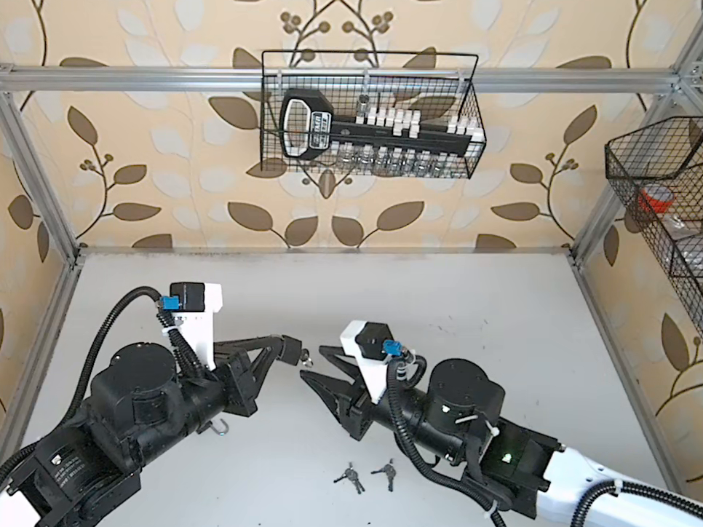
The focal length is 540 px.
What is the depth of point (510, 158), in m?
1.074
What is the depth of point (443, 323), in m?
1.106
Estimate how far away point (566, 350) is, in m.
1.064
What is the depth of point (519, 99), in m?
0.980
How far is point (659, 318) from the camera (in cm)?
100.8
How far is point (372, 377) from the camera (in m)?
0.608
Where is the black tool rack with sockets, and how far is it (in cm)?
(377, 140), 86.6 cm
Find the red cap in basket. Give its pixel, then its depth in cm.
(658, 196), 89.3 cm
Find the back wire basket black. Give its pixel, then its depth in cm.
(324, 114), 84.0 cm
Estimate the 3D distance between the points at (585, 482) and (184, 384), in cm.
39.0
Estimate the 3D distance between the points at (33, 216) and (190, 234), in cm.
33.0
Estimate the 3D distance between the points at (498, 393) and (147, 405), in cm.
32.6
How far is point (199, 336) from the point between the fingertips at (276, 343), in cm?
11.2
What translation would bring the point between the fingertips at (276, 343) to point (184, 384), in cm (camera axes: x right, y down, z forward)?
-8.6, 3.1, -11.3
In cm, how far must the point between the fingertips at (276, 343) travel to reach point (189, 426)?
15.4
